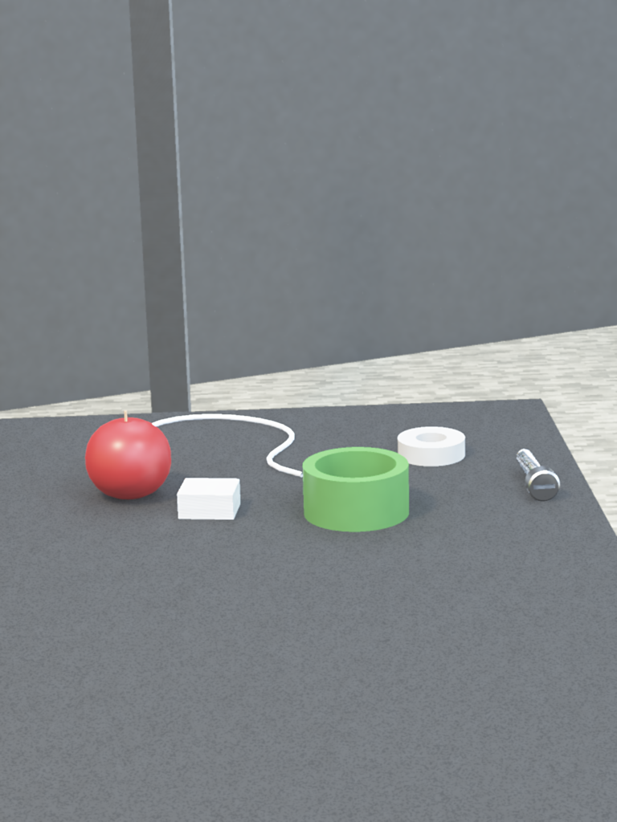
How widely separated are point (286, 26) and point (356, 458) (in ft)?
9.651

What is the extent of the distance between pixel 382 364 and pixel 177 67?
94.7cm

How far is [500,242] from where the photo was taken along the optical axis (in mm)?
4901

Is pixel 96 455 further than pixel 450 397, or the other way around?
pixel 450 397

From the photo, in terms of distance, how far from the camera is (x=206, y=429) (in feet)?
6.459

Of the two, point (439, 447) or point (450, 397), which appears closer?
point (439, 447)

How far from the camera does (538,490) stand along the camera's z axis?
5.667ft

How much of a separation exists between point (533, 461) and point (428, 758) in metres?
0.564

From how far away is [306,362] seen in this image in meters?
4.778

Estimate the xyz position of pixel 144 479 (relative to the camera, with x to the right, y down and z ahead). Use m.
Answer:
(-0.155, 0.065, 1.735)

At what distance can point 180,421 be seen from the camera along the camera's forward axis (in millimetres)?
2001

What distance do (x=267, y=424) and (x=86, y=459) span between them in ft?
0.921

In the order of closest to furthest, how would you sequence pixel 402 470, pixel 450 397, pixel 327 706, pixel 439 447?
pixel 327 706 → pixel 402 470 → pixel 439 447 → pixel 450 397

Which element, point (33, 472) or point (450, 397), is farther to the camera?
point (450, 397)

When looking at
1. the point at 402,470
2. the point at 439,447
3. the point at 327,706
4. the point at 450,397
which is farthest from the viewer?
the point at 450,397

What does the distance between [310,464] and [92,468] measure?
209 millimetres

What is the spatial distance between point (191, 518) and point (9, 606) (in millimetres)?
238

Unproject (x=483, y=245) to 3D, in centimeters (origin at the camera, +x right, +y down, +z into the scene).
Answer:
(46.4, -44.1, 488.3)

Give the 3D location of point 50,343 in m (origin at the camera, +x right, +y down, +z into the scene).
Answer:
(-0.632, -0.164, 4.499)

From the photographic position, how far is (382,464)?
173.2 centimetres

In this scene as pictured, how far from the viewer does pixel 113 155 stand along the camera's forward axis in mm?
4432

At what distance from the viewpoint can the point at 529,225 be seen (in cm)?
491.9

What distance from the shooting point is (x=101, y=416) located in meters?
2.025
